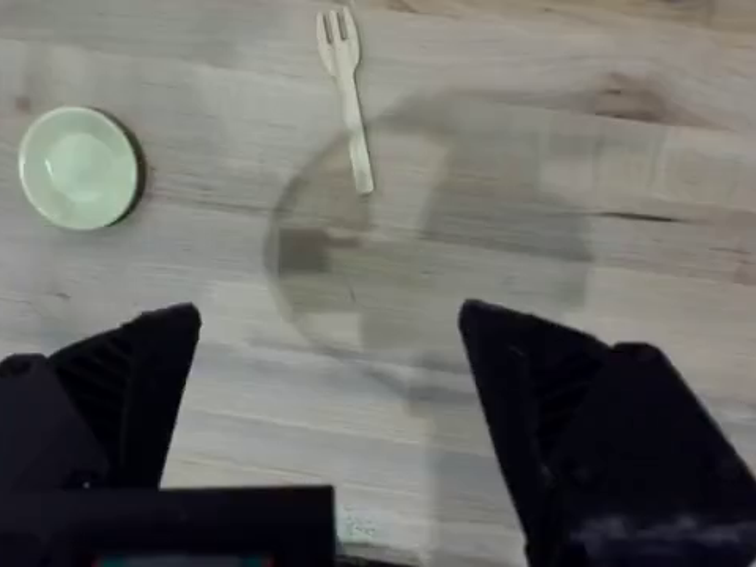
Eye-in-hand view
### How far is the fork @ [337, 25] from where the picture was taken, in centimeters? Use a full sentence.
From where the picture was taken, the fork @ [337, 25] is about 35.3 cm away.

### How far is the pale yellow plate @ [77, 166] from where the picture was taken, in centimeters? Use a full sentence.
From where the picture was taken, the pale yellow plate @ [77, 166] is about 38.2 cm away.

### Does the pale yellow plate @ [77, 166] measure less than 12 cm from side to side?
Yes

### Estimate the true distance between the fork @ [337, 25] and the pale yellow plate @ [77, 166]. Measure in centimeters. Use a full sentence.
Taking depth into account, the fork @ [337, 25] and the pale yellow plate @ [77, 166] are 19.2 cm apart.

